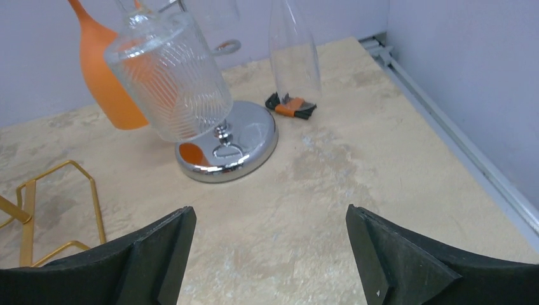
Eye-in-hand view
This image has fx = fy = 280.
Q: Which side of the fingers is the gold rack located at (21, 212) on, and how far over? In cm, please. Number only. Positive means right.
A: -27.3
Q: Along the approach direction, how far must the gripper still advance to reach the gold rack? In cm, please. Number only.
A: 7.7
